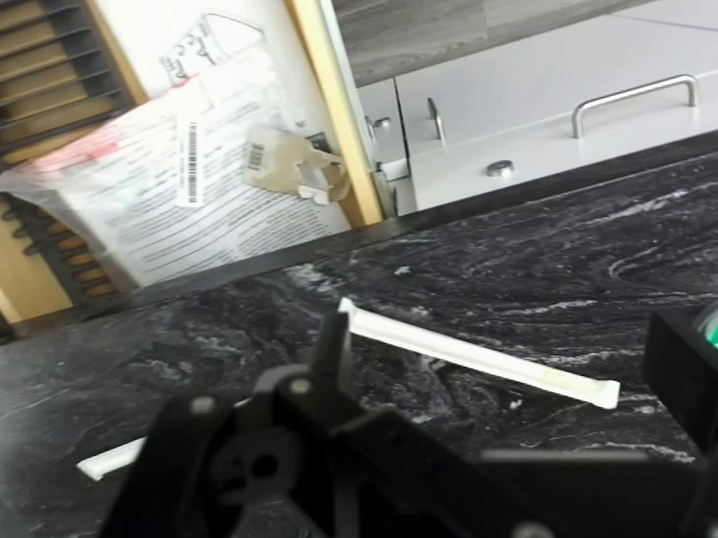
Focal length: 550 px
Relative to the camera, the printed plastic bag seen at [152, 182] sits at a depth of 50 cm.
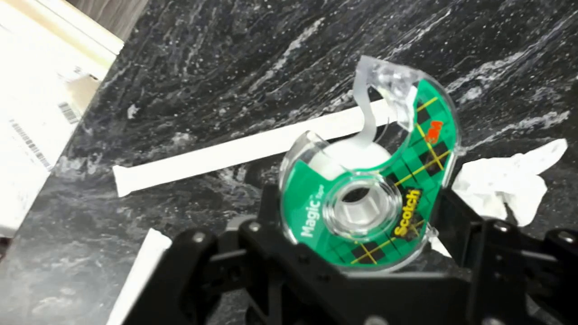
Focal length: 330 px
Relative to the camera, the white strip seen at [216, 158] sits at a depth of 25 cm.
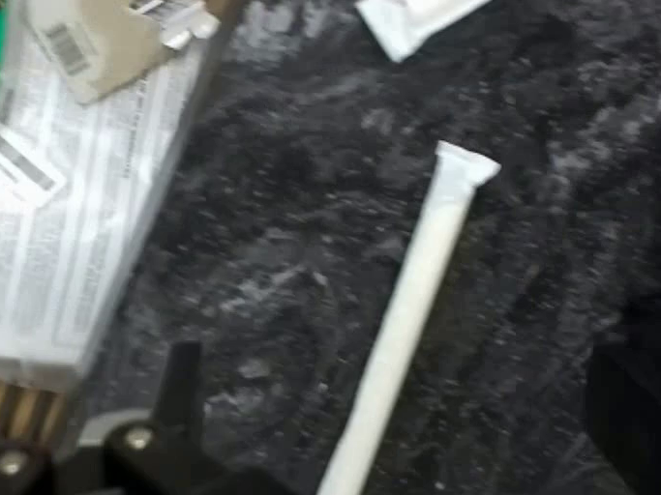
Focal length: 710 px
Relative to the camera, the point at [296, 477] sits at a depth of 30 cm.
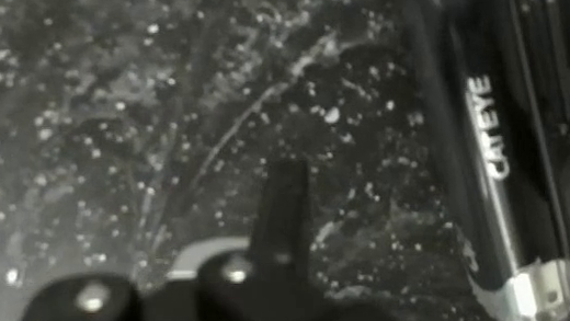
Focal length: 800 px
Relative to the camera, the point at [123, 299] sits at a depth of 11 cm.
